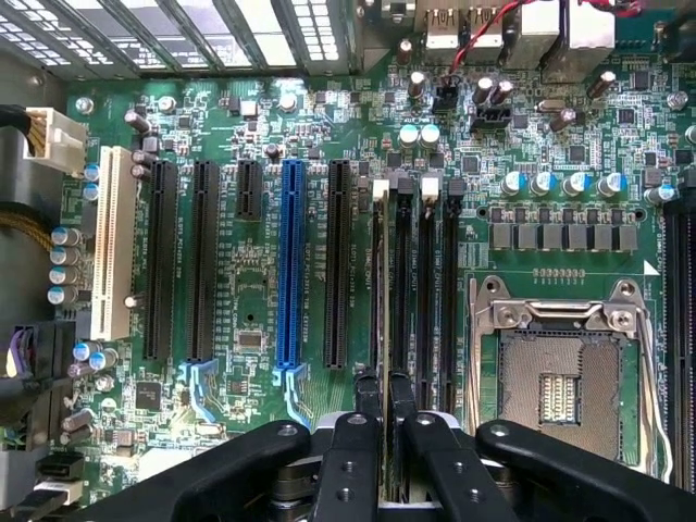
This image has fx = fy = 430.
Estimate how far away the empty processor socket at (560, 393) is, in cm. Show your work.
True size ~ 4.8 cm
Edges: (500, 390), (615, 396)
Size in the image = sqrt((615 - 500)**2 + (396 - 390)**2) = 115 px
Distance from the camera = focal length * true size / size in the image = 430 * 4.8 / 115 = 17.9 cm
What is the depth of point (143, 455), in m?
0.196
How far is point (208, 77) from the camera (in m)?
0.203
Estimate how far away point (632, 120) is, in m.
0.184
